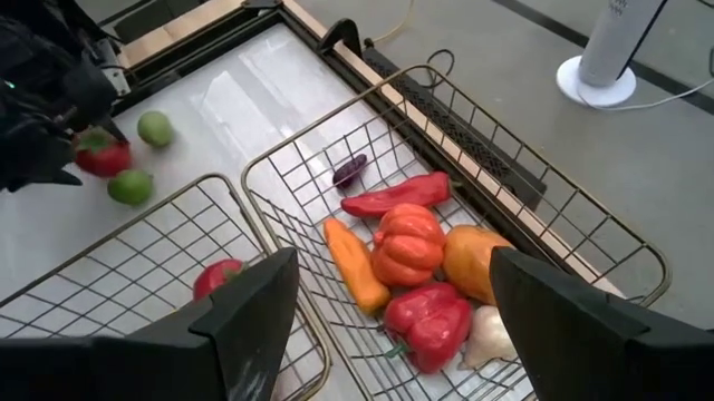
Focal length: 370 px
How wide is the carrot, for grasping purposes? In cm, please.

3.6 cm.

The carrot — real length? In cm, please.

11.4 cm.

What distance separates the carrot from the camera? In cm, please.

37.9 cm.

